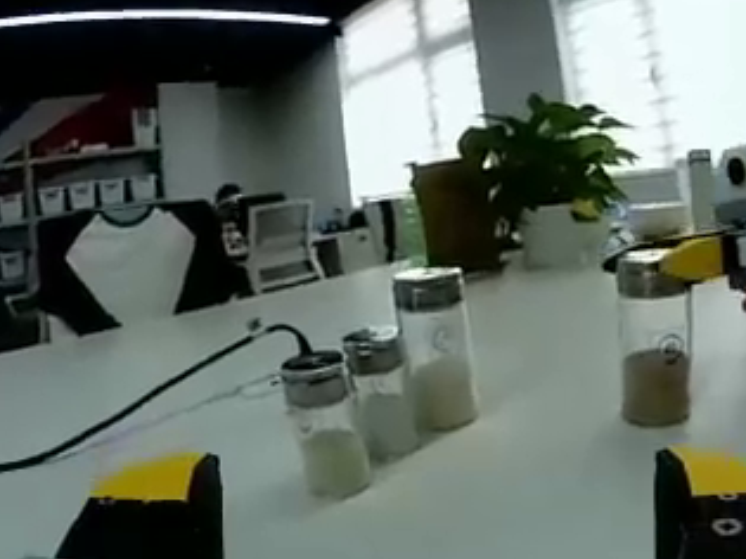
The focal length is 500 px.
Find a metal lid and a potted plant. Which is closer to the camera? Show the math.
Metal lid: at (422, 290), depth ≈ 36.6 cm
Potted plant: at (550, 159), depth ≈ 102.0 cm
Depths: 36.6 < 102.0
Closer to the camera: metal lid
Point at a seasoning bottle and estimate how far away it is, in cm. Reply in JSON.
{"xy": [654, 302], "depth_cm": 30.5}
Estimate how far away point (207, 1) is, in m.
3.588
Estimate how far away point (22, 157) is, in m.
3.510
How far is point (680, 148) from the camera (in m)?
2.357
